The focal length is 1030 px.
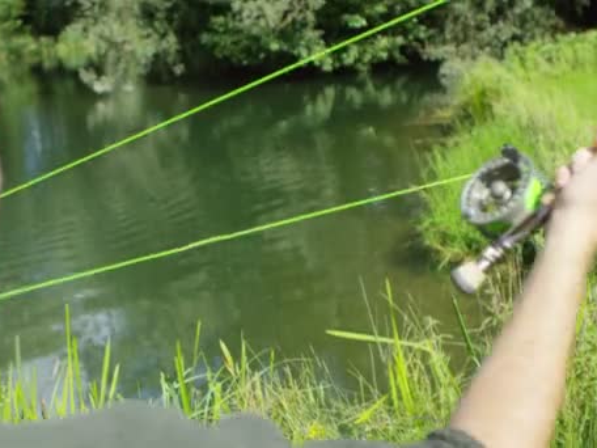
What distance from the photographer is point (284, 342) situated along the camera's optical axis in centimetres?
730

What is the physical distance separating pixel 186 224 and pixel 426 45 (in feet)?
33.9

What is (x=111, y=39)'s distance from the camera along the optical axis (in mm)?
22391

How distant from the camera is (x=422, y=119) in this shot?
1469 cm

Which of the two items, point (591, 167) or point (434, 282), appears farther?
point (434, 282)

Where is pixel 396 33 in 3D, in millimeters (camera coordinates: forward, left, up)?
(20442, -1940, 3789)

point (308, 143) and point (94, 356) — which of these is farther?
point (308, 143)

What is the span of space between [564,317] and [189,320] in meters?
7.27

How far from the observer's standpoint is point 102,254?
10.1 meters

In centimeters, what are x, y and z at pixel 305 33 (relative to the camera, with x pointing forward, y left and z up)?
(2063, -14, 381)

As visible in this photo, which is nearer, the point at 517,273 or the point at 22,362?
the point at 517,273

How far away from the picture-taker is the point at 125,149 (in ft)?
51.8

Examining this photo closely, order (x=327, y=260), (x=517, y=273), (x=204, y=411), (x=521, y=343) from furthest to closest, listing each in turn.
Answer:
(x=327, y=260), (x=517, y=273), (x=204, y=411), (x=521, y=343)

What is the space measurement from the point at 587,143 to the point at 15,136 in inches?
537

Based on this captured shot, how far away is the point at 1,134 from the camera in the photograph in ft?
60.5

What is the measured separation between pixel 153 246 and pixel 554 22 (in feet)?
34.8

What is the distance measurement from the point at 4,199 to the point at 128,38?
10.4m

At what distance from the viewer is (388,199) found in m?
10.3

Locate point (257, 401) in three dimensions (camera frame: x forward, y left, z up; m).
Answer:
(3.71, 0.15, -0.64)

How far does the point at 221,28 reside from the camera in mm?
21720

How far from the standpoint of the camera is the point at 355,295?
316 inches

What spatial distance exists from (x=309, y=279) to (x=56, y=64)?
2197cm

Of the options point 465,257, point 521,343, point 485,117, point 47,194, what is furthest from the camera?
point 47,194
